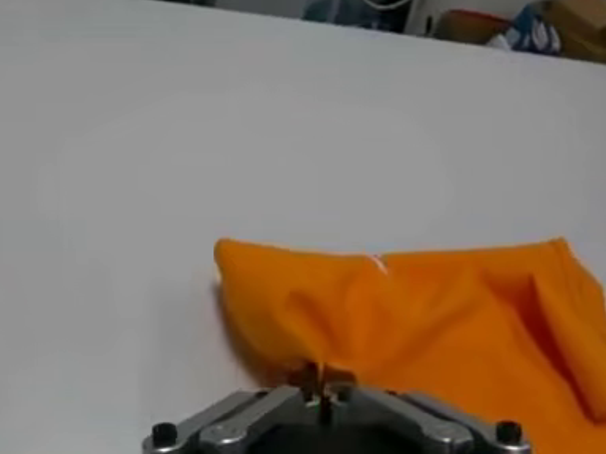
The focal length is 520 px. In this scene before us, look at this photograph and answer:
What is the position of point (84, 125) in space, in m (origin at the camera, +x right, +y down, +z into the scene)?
(-0.145, -0.067, 0.344)

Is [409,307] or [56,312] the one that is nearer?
[56,312]

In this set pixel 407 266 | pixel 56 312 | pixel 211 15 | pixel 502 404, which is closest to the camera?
pixel 56 312

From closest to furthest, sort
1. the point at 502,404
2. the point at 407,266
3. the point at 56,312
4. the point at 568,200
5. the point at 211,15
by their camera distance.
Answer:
the point at 56,312 → the point at 502,404 → the point at 407,266 → the point at 568,200 → the point at 211,15

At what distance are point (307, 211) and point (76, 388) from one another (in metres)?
0.180

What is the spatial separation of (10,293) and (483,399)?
243 mm

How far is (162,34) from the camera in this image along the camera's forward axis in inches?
18.18

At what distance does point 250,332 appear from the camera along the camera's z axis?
26.1 cm

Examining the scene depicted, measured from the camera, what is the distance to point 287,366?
0.837 ft

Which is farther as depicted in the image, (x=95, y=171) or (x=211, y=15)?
(x=211, y=15)

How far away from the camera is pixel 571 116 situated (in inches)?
23.17

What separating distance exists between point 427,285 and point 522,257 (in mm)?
83

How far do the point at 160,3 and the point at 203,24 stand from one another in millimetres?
46

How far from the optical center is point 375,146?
0.428 m

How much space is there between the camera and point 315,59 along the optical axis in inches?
20.02

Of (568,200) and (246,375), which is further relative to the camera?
(568,200)

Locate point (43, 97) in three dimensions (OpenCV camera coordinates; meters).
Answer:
(-0.178, -0.088, 0.354)

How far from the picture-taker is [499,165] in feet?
1.518

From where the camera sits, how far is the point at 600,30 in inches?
84.93

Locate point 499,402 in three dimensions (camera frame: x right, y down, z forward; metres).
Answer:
(0.103, 0.092, 0.271)

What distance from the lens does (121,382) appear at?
228 millimetres

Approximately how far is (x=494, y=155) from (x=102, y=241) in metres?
0.347

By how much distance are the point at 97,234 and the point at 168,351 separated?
0.083 meters
